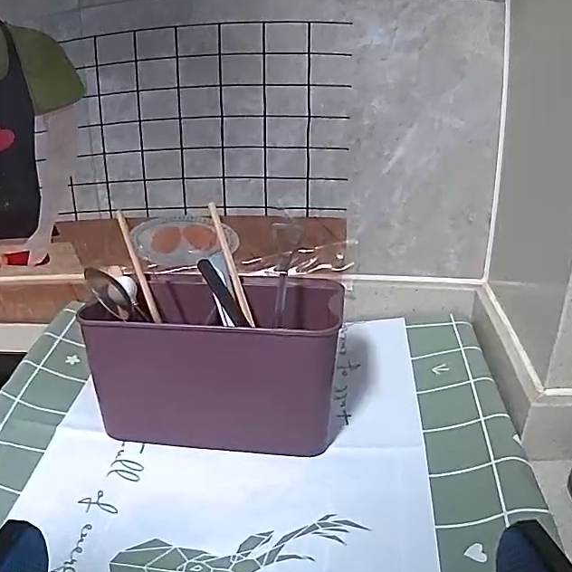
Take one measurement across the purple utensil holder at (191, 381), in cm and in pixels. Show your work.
Real size ≈ 18.0 cm
Opposite edges: (89, 359), (334, 368)
Size in pixels = sqrt((334 - 89)^2 + (368 - 359)^2) = 245 px
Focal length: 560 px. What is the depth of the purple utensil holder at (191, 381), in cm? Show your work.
Depth = focal length * real size / size in pixels = 560 * 18.0 / 245 = 41.1 cm
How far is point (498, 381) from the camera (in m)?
0.46
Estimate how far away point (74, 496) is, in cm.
38.4
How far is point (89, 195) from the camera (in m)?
0.54
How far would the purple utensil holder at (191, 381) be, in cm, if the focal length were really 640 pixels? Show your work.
Depth = focal length * real size / size in pixels = 640 * 18.0 / 245 = 47.0 cm
